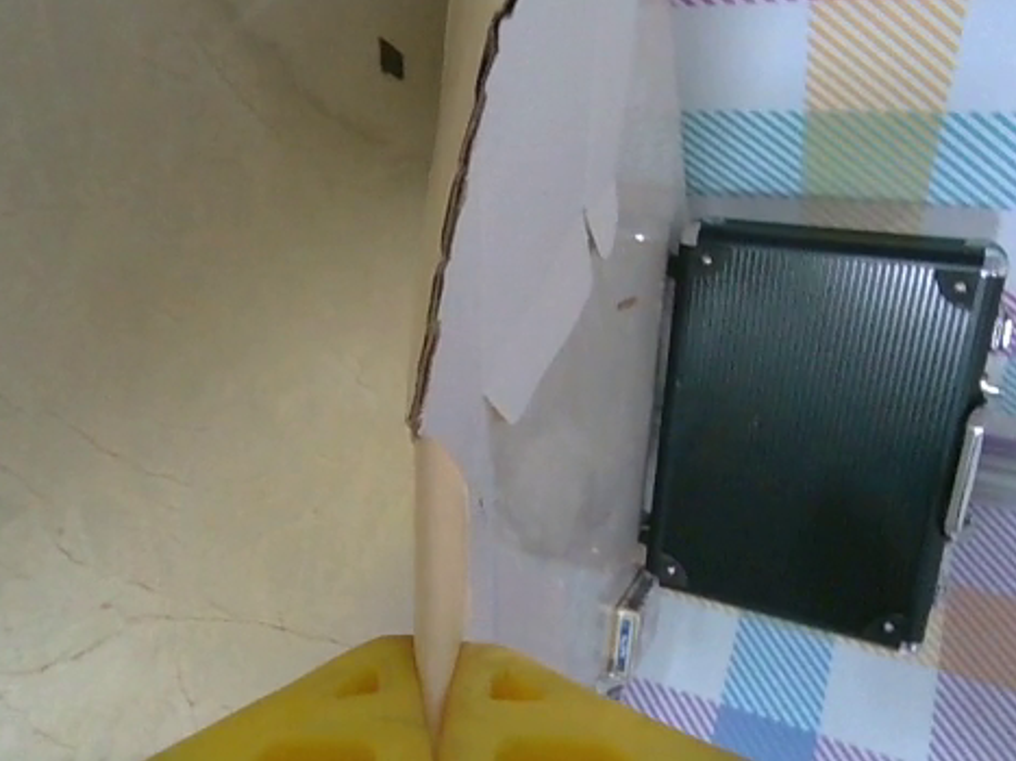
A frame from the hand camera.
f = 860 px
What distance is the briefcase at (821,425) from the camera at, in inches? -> ~23.5 inches.
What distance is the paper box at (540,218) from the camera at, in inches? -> ~15.7 inches.
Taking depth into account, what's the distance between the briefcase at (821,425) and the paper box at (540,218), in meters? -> ~0.318 meters.
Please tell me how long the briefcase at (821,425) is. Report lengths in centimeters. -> ~29.5 centimeters.
